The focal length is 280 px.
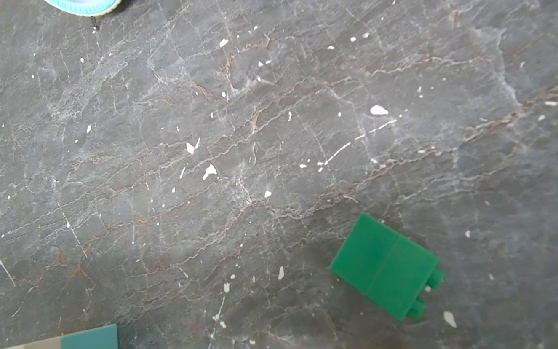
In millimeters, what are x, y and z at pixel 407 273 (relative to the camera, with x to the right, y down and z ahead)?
(58, 42, 124)

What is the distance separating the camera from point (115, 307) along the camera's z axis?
0.19 metres

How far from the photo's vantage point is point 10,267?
24.4 cm

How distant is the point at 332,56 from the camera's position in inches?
7.13

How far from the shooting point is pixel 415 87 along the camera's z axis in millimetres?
159

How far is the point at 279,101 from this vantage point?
187mm

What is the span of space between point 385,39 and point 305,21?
5.4 centimetres

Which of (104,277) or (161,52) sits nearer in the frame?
(104,277)

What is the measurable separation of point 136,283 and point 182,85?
138 mm

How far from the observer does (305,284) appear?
0.501 feet

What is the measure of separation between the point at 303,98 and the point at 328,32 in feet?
0.14

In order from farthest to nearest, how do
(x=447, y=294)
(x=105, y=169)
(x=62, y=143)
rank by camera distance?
(x=62, y=143) > (x=105, y=169) > (x=447, y=294)

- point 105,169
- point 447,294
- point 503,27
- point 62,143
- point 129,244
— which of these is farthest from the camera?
point 62,143

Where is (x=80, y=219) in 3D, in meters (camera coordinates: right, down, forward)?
(-0.161, 0.035, 0.226)

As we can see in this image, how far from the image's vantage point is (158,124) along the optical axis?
0.22 metres

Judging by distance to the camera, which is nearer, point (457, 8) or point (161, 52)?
point (457, 8)

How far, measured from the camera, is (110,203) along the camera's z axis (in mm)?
219

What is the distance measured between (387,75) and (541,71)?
0.07 metres

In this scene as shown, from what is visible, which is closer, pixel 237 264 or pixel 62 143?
pixel 237 264

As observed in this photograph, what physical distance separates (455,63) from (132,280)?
0.773 feet

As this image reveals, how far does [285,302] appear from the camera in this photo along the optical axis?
0.506ft

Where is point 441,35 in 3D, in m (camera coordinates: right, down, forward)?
(0.087, -0.069, 0.161)

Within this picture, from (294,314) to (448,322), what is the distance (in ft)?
0.25
